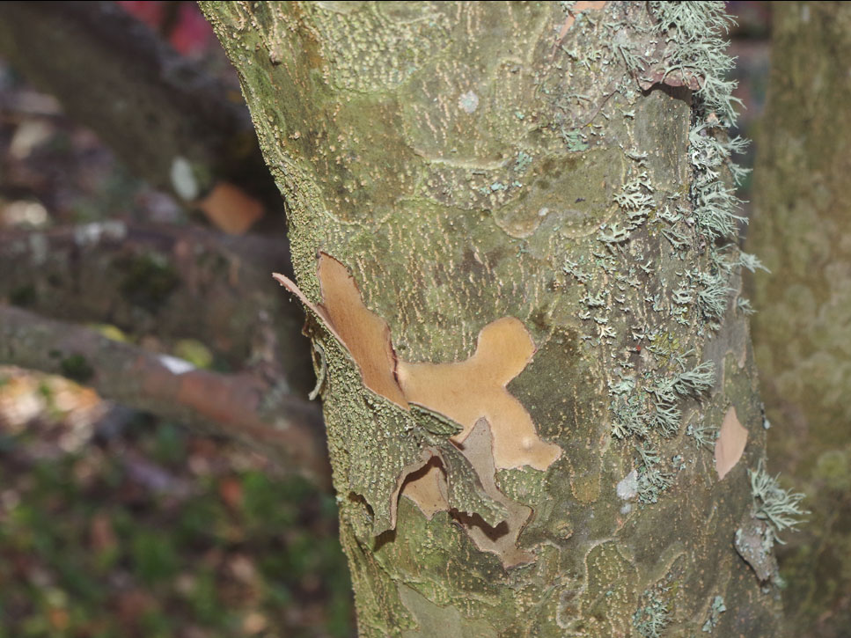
the lichen seen at 774,502 distance from lens = 40.9 centimeters
the surface at 468,120 distance from lens = 32.7 centimeters
the surface at 697,263 distance from lens = 36.2 centimeters
the surface at 495,456 distance from lens = 35.6 centimeters
the surface at 487,444 distance from lens = 35.5 centimeters
range the surface at 495,456 to the lichen seen at 774,502 = 10.1 centimeters
the surface at 468,120 / the surface at 487,444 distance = 8.5 centimeters
